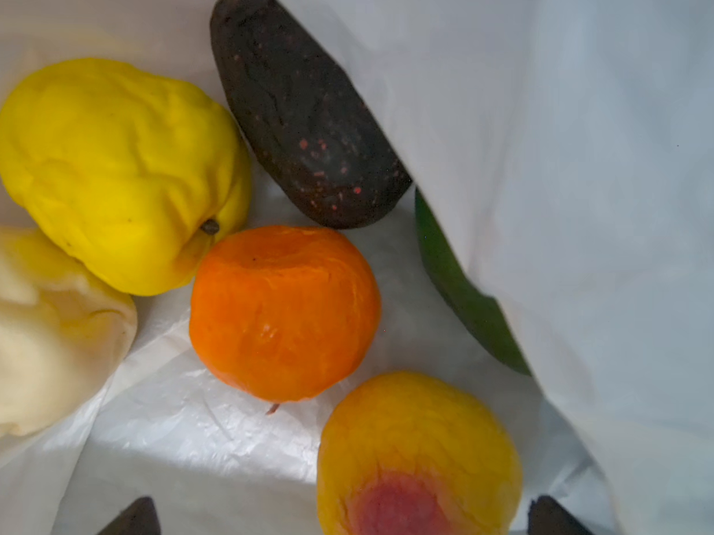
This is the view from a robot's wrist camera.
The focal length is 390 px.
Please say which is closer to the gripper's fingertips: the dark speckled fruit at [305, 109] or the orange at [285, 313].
The orange
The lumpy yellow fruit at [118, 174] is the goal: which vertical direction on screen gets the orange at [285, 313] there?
Up
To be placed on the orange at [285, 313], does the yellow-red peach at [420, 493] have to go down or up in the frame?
Up
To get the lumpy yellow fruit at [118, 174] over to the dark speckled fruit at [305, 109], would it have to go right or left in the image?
Right
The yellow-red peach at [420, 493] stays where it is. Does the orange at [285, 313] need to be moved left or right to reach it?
Right
